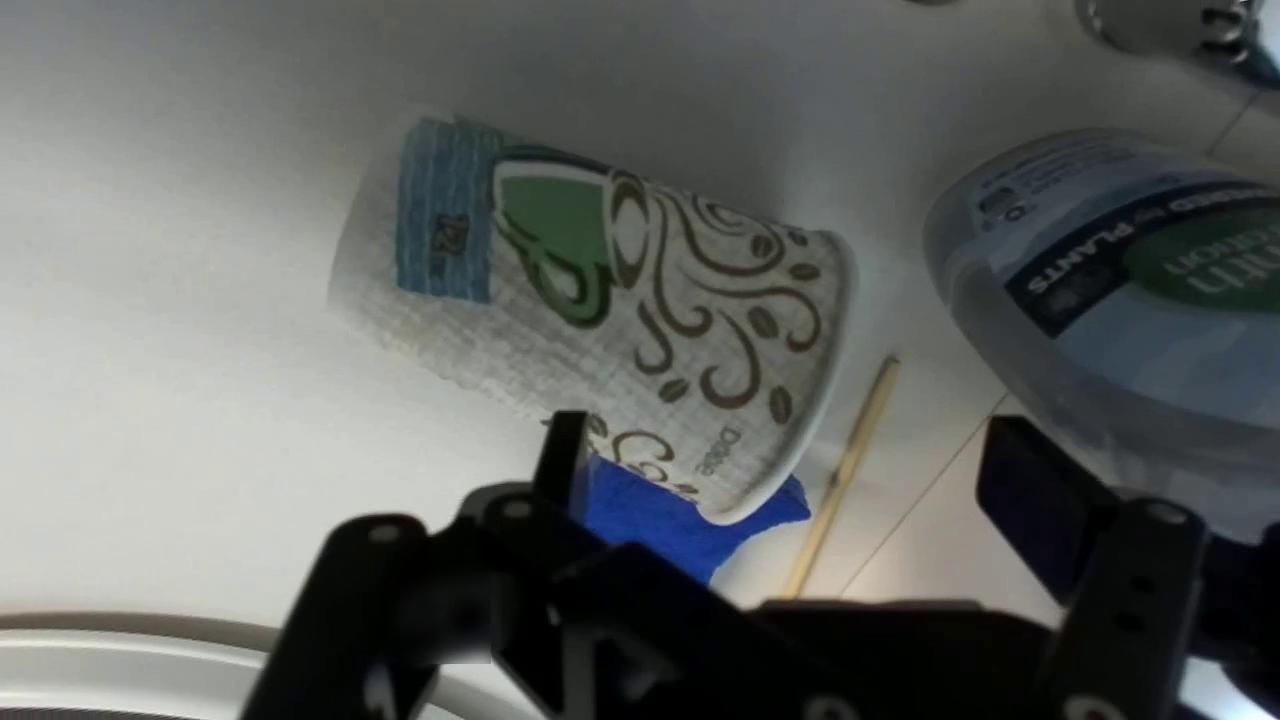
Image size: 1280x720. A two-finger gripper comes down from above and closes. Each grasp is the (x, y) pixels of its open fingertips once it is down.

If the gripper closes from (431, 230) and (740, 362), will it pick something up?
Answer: No

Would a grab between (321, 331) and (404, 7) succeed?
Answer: No

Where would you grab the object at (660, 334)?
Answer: [[540, 429], [675, 145]]

